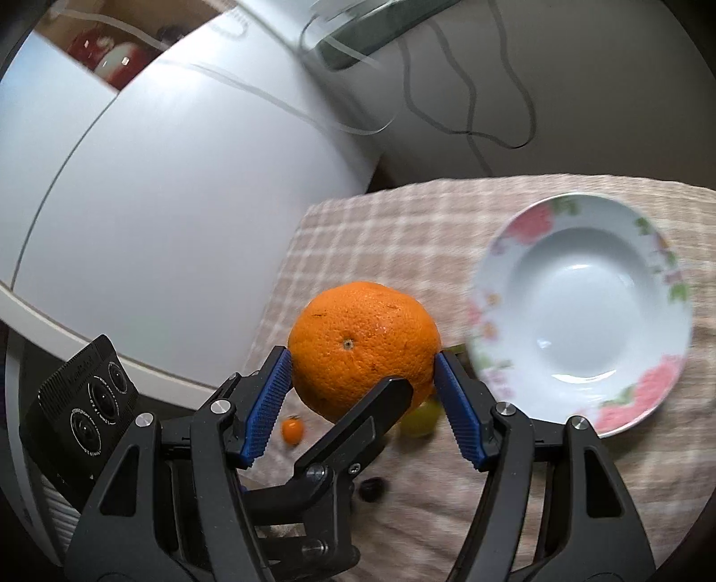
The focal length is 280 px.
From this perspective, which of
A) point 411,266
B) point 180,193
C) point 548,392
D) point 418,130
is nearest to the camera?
point 548,392

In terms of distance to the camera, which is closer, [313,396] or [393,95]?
[313,396]

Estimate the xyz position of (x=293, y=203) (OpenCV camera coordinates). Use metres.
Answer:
(-0.120, -0.144, 0.472)

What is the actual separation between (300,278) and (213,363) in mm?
199

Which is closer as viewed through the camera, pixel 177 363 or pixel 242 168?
pixel 177 363

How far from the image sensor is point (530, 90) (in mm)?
325

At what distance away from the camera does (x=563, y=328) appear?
0.159m

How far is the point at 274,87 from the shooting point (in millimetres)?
406

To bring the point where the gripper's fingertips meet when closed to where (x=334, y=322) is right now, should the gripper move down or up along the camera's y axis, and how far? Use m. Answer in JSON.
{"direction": "up", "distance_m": 0.020}

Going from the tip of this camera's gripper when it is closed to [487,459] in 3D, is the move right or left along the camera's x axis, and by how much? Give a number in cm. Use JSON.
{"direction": "right", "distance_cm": 3.4}

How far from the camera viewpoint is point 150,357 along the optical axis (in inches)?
11.83

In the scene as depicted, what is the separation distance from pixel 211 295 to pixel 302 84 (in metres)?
0.444

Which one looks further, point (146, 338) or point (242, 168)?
point (242, 168)

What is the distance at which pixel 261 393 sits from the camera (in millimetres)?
86

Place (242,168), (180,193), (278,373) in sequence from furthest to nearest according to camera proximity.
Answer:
(242,168) > (180,193) > (278,373)

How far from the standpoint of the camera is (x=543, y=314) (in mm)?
172

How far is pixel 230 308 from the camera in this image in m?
0.399

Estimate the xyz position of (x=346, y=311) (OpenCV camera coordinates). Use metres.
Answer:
(-0.006, 0.012, 0.121)

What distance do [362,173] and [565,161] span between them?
46.6 centimetres

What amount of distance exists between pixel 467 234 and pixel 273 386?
225 millimetres

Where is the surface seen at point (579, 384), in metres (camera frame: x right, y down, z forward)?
(0.148, 0.068, 0.132)

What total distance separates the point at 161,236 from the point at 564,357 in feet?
1.528

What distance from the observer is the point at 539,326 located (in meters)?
0.171

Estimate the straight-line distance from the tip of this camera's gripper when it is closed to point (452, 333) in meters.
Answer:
0.118

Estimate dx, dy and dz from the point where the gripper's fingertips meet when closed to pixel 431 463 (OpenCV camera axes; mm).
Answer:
(54, 103, 46)

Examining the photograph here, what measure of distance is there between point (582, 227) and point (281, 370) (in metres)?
0.228

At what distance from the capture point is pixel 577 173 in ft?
1.397
